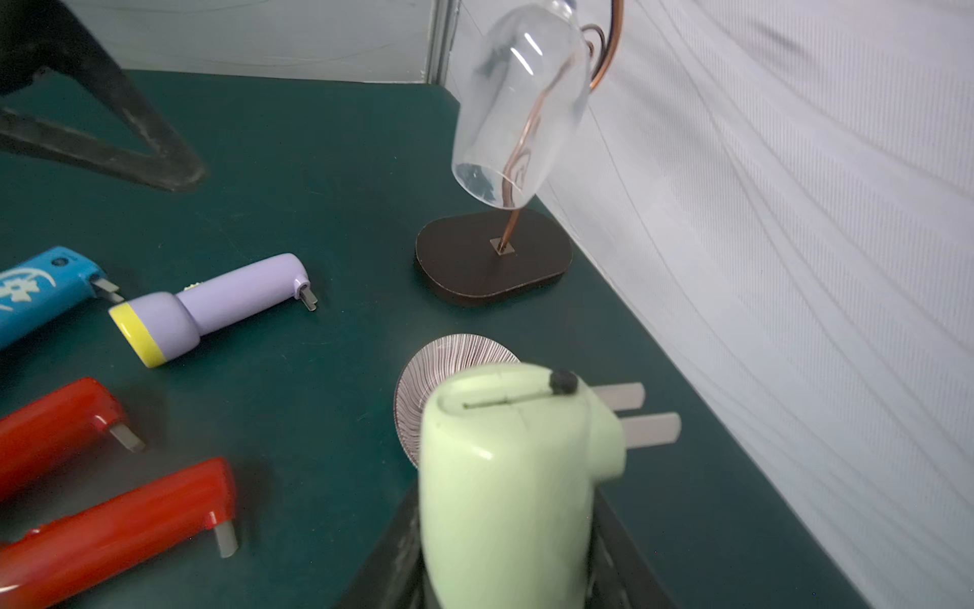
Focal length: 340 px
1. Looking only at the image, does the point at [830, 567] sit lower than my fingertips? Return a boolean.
True.
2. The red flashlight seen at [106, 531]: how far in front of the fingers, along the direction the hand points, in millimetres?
Estimated 54 millimetres.
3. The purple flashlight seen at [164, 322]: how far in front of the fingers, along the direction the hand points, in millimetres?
Estimated 157 millimetres.
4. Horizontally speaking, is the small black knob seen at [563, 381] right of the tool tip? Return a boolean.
True
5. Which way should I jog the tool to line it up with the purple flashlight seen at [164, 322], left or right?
Left!
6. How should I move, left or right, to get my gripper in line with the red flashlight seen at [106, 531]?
The red flashlight seen at [106, 531]? left.
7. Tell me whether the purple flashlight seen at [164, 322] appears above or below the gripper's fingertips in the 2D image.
The purple flashlight seen at [164, 322] appears above the gripper's fingertips in the 2D image.
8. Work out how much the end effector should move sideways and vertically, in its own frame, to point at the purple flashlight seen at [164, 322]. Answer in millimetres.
Move the gripper 253 millimetres left and 42 millimetres down.
